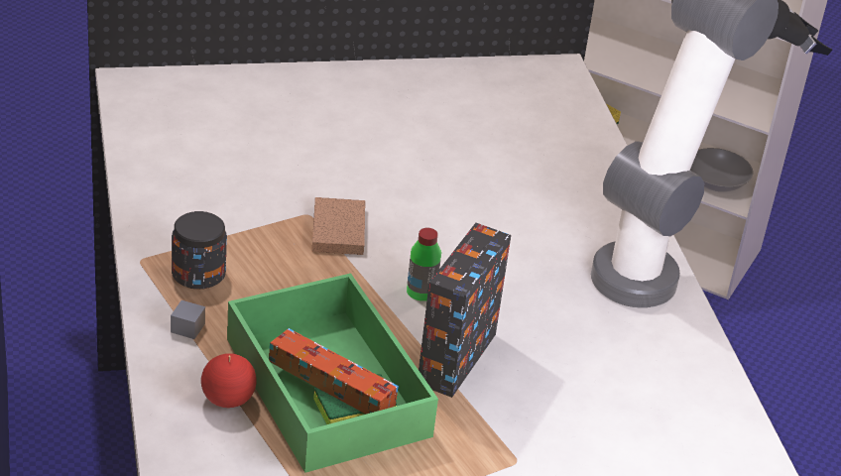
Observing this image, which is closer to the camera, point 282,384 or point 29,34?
point 282,384

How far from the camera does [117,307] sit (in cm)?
351.7

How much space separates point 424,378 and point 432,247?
0.228m

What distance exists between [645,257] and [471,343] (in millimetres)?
356

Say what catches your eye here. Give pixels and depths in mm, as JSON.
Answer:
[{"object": "bottle", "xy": [423, 264], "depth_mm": 2669}, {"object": "box", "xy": [338, 226], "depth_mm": 2812}]

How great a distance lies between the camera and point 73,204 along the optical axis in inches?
159.79

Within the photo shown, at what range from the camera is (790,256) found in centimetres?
415.7

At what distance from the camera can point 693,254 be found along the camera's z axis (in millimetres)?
4118

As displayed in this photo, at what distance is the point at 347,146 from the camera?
9.960 feet

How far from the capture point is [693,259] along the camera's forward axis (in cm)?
410.2

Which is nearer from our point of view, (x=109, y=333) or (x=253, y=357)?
(x=253, y=357)

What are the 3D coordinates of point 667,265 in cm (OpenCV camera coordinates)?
(40.1, 4.4, 278.8)

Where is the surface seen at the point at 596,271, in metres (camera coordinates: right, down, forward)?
(0.283, 0.053, 2.764)

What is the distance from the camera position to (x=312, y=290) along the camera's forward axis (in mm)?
2607

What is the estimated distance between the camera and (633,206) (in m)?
2.662

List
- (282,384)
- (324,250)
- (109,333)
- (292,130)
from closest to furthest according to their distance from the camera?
(282,384) < (324,250) < (292,130) < (109,333)

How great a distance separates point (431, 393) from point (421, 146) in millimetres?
732

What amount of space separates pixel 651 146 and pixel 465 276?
0.392 m
